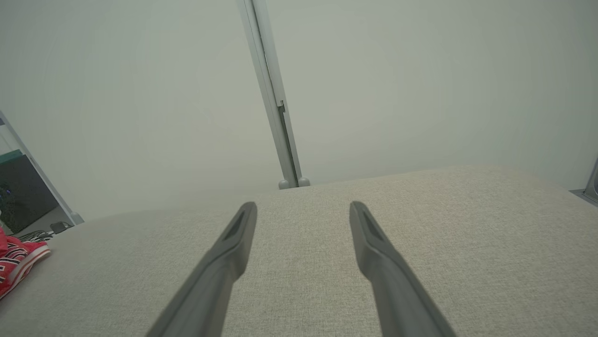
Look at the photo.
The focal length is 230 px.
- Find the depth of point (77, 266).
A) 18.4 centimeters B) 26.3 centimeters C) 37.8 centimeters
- C) 37.8 centimeters
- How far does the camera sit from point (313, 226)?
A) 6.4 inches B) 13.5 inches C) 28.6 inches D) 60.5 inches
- B) 13.5 inches
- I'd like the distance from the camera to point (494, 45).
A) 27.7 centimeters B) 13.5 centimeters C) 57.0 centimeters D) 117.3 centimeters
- C) 57.0 centimeters
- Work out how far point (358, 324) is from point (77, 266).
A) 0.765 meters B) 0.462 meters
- B) 0.462 meters
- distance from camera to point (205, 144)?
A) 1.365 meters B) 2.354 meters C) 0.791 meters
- C) 0.791 meters
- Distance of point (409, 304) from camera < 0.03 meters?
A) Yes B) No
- B) No
